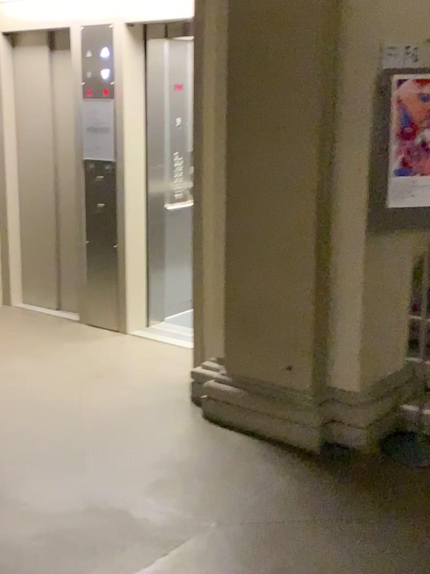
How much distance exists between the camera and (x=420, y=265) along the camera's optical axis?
4.57 metres

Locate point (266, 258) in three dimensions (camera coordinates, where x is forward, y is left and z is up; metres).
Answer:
(4.19, -0.26, 0.14)

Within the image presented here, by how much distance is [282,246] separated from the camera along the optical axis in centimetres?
412

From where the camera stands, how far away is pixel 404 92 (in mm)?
3761

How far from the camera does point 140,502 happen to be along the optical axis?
11.7 feet

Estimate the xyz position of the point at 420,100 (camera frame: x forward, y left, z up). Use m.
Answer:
(3.78, -0.92, 0.84)

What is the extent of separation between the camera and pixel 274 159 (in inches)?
160

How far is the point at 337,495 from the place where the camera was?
3674 mm

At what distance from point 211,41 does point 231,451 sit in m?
2.07

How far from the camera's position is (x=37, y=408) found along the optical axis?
4.58m

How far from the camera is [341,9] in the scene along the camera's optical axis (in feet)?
12.4

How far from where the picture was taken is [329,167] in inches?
155

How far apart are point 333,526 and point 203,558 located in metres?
0.57

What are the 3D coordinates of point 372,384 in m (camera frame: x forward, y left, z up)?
(4.34, -0.80, -0.49)
